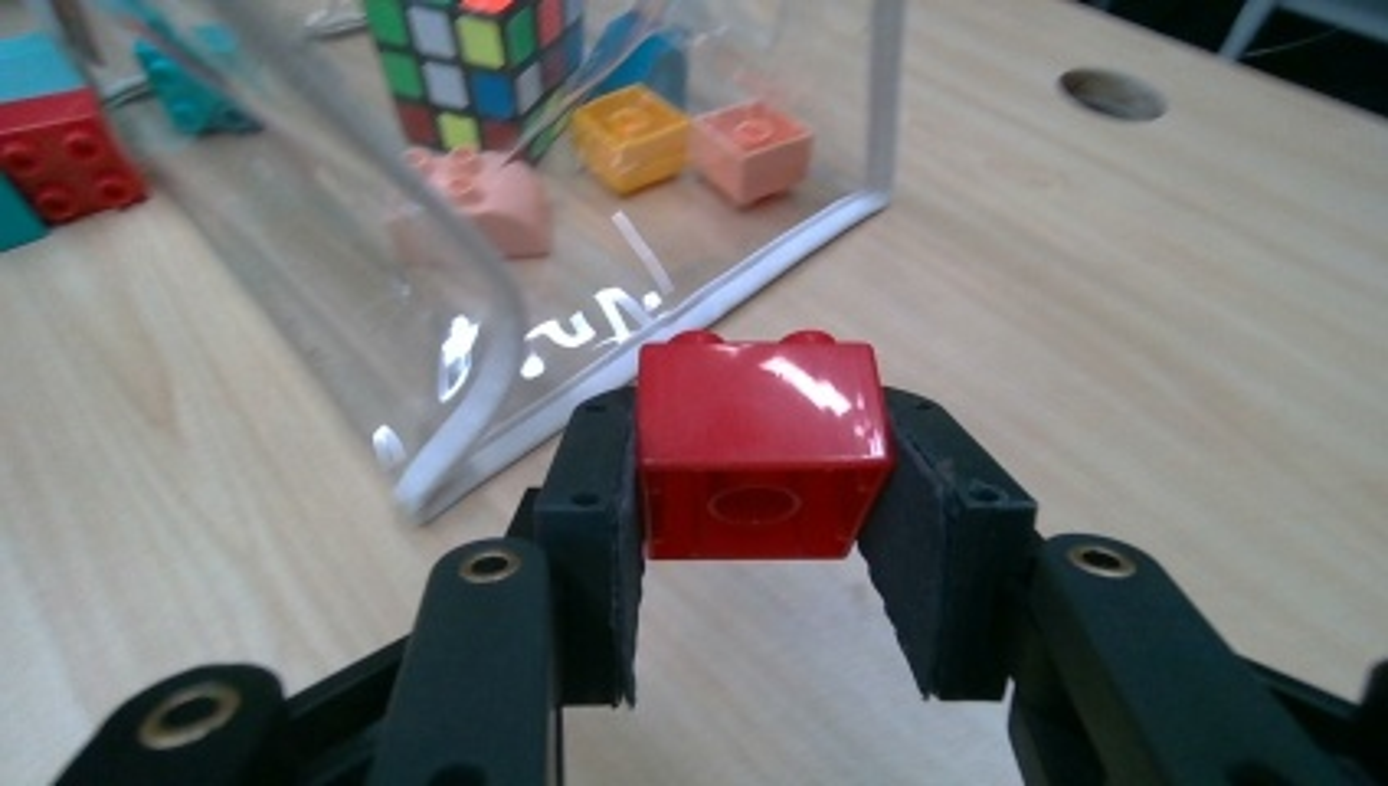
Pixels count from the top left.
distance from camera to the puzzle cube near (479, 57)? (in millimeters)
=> About 235 millimeters.
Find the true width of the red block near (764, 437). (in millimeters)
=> About 30 millimeters.
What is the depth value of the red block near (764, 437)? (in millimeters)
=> About 86 millimeters.
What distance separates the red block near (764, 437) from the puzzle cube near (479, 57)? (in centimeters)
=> About 20.5 centimeters.
